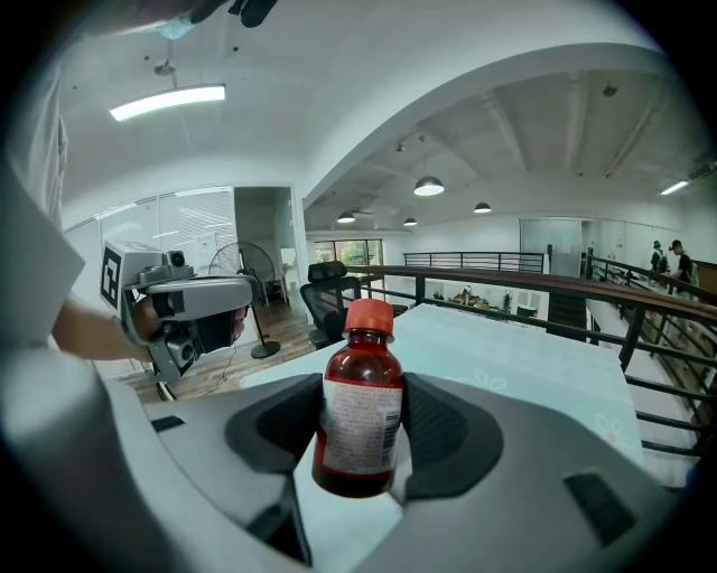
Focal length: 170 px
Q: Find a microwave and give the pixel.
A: I can't tell, because I don't see any microwave.
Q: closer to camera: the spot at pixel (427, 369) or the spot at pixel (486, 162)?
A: The spot at pixel (427, 369) is closer to the camera.
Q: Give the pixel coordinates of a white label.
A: (363, 428)
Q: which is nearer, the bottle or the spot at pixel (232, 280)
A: Pretty sure it's the bottle.
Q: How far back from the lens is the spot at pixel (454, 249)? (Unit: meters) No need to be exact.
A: Around 5.9 meters.
